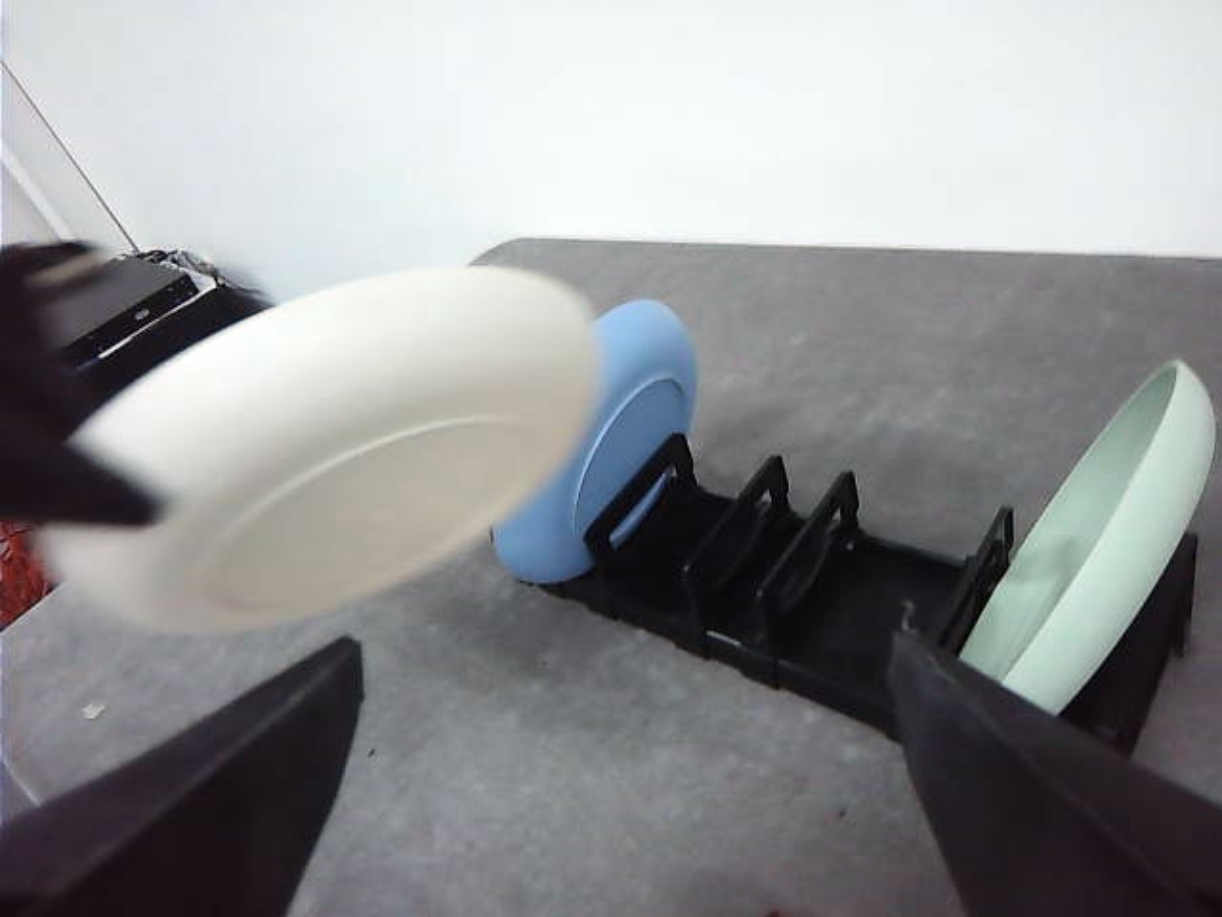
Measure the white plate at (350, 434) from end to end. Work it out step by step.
Actual size ≈ 18.6 cm
Edge pixels: (51, 559), (593, 342)
Apparent size = sqrt((593 - 51)^2 + (559 - 342)^2) = 584 px
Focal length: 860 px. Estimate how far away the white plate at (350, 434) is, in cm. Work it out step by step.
Depth = focal length * actual size / apparent size = 860 * 18.6 / 584 = 27.4 cm
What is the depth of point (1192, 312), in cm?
62.0
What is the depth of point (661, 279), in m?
0.925
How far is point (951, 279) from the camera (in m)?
0.748
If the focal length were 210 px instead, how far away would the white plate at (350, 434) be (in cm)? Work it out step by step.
Depth = focal length * actual size / apparent size = 210 * 18.6 / 584 = 6.7 cm
